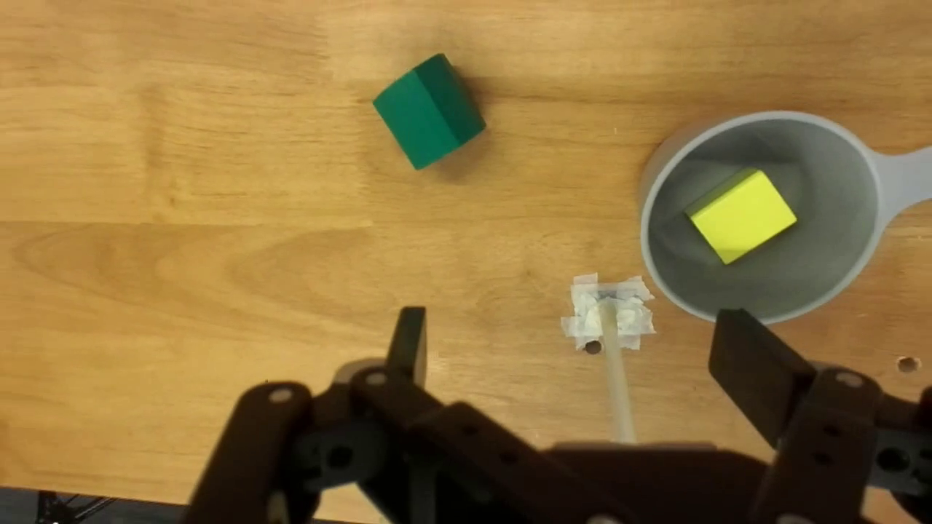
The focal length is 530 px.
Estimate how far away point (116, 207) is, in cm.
31.5
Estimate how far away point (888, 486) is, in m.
0.12
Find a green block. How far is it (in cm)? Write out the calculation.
Location: (430, 112)
Edges: (405, 73), (455, 150)
Size in pixels = sqrt((455 - 405)^2 + (150 - 73)^2) = 92 px
Physical size: about 3.8 cm
Distance = focal length * physical size / size in pixels = 530 * 3.8 / 92 = 21.9 cm
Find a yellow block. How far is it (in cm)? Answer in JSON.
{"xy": [743, 218], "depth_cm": 22.2}
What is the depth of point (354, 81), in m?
0.27
